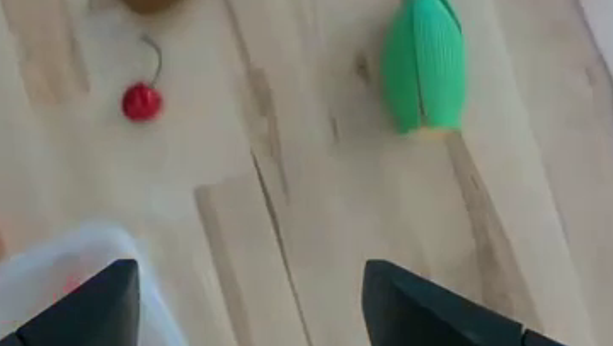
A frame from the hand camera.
[request] What's the camera's distance to the spot at pixel (118, 300)?
[reply] 3.1 inches
[request] What's the camera's distance to the spot at pixel (501, 169)?
[reply] 15.2 inches
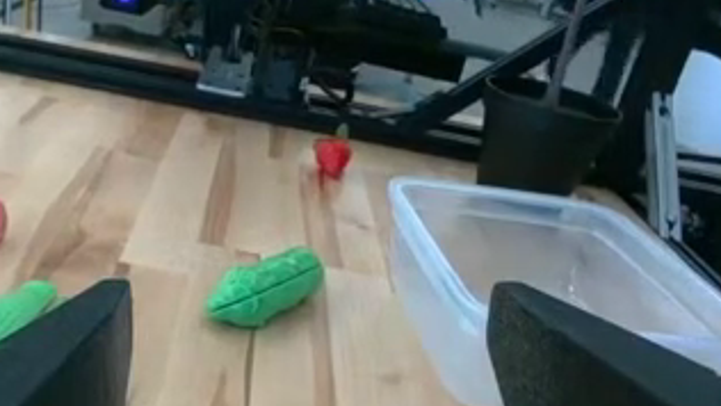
[request] What's the camera's distance to the spot at pixel (368, 160)?
[reply] 28.0 inches
[request] What's the camera's distance to the spot at pixel (67, 215)?
[reply] 18.6 inches
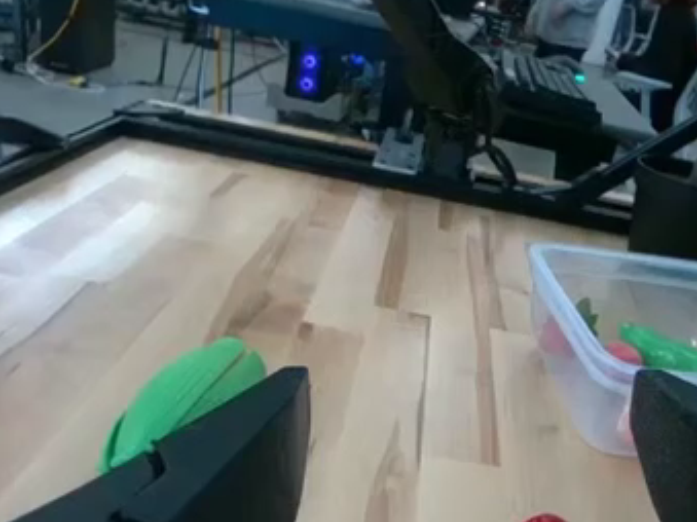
[request] What's the camera's distance to the spot at pixel (237, 237)?
[reply] 22.3 inches
[request] What's the camera's distance to the spot at pixel (587, 212)?
[reply] 28.8 inches
